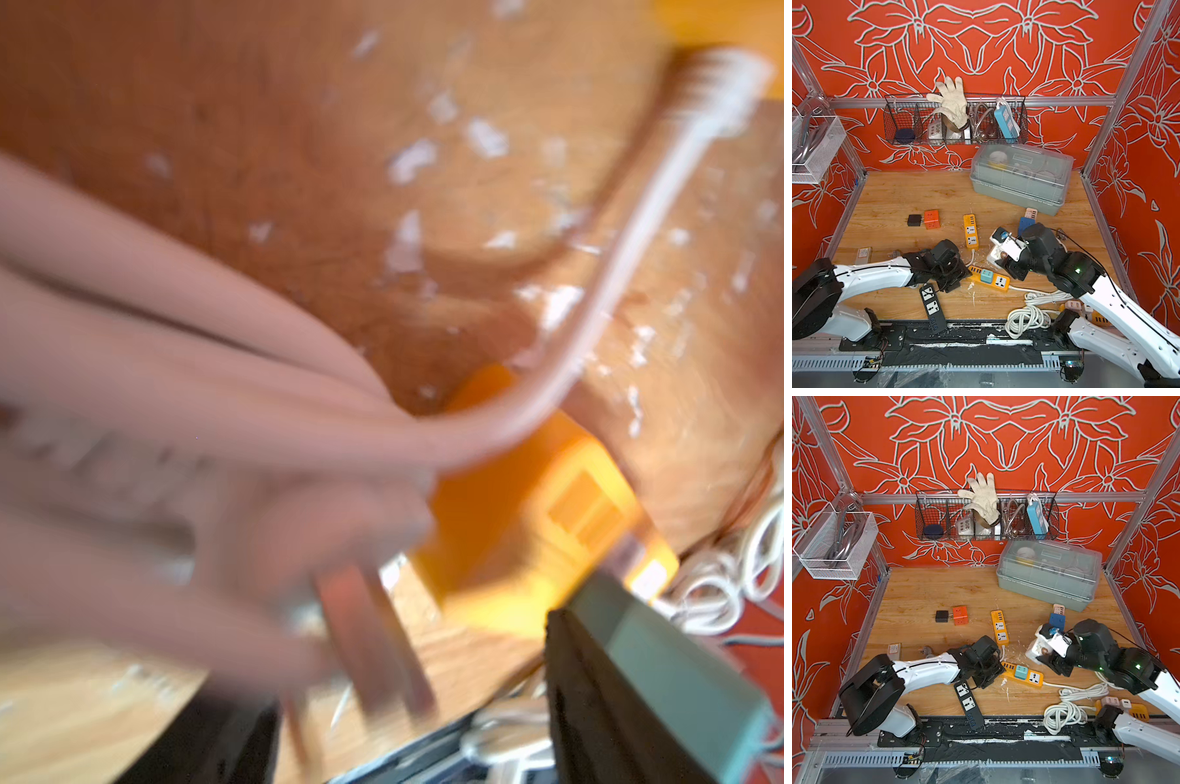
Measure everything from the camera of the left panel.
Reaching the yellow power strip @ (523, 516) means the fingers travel 2.3 centimetres to the right, 2.5 centimetres up and 0.5 centimetres forward.
